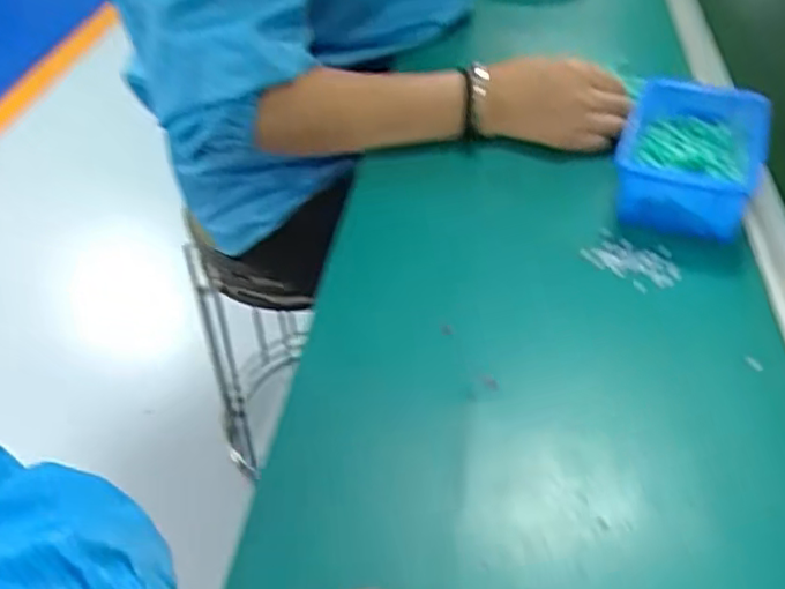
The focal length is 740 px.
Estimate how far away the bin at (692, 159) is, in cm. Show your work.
Endpoints: (692, 82), (692, 236)
Physical span ≈ 12.0 cm
Span in pixels = 236 − 82 = 154 px
Distance = focal length × physical span / span in pixels = 740 × 12.0 / 154 = 57.7 cm
